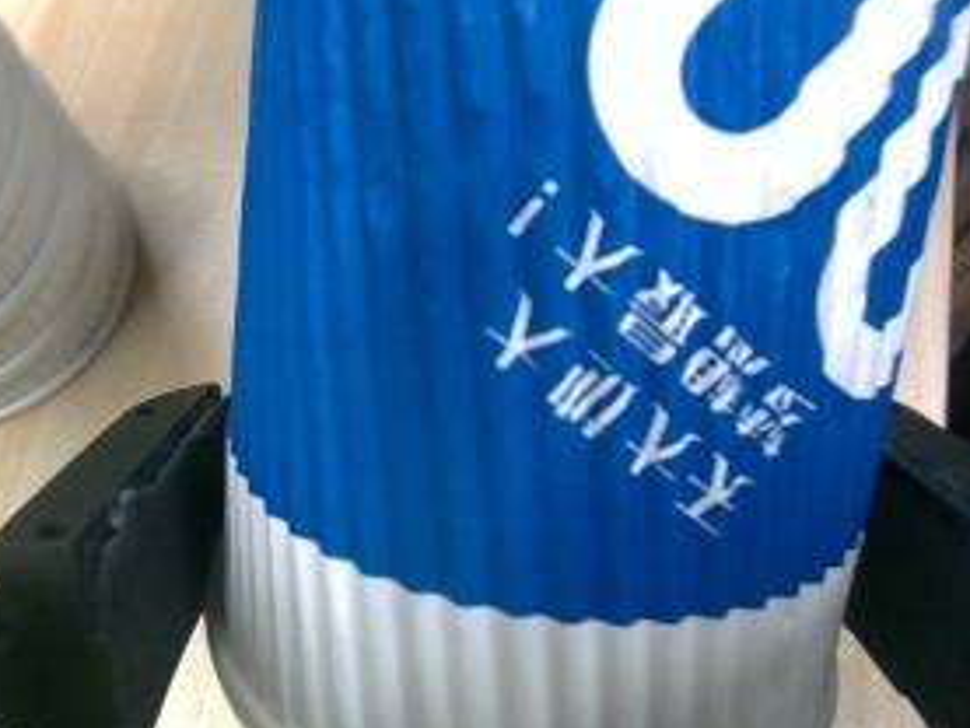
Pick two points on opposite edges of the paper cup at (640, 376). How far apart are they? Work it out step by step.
Real span ≈ 5.4 cm
Edges: (235, 346), (888, 395)
Apparent span = sqrt((888 - 235)^2 + (395 - 346)^2) = 655 px
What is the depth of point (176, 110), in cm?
18.1
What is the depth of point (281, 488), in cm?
6.4
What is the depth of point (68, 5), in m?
0.190
